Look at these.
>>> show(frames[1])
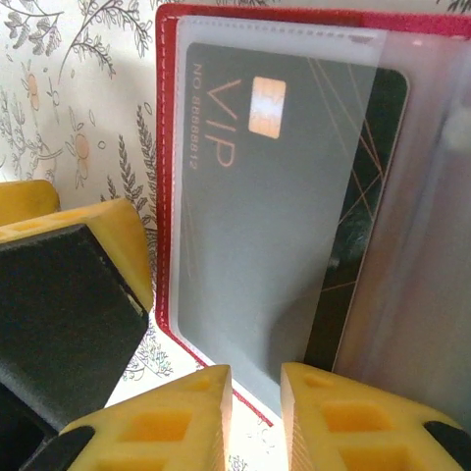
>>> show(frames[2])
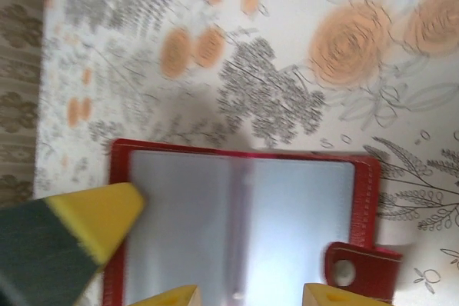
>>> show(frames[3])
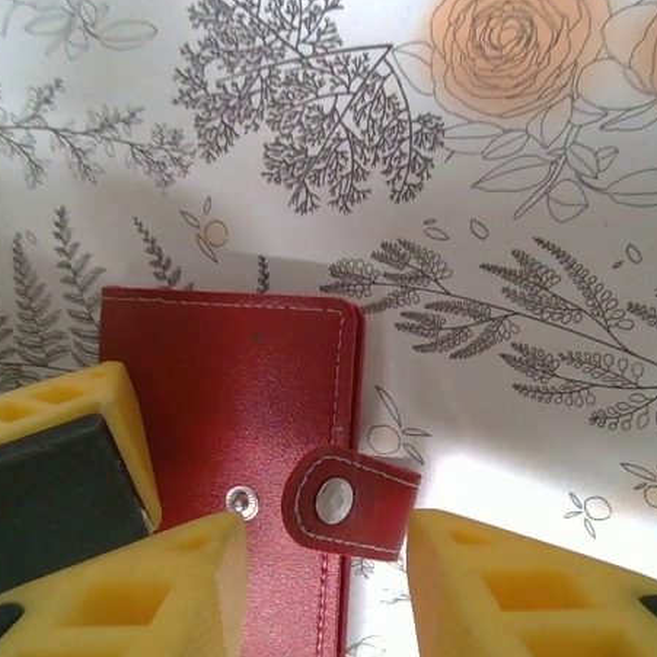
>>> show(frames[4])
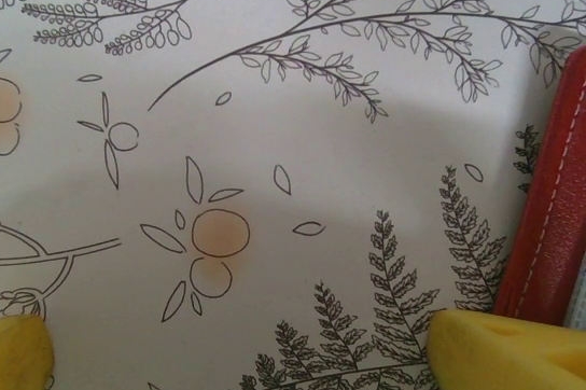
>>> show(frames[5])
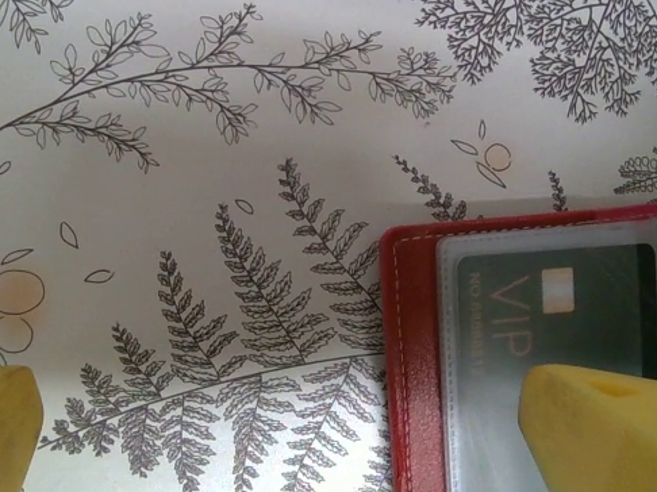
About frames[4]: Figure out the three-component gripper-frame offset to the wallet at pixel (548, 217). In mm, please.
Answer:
62 millimeters right, then 26 millimeters up, then 5 millimeters forward
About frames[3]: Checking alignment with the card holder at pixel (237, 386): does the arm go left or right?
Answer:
Left
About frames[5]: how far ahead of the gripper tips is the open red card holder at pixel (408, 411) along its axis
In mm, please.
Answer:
23 millimeters
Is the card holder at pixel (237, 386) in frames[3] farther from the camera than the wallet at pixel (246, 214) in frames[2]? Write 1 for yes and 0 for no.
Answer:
0
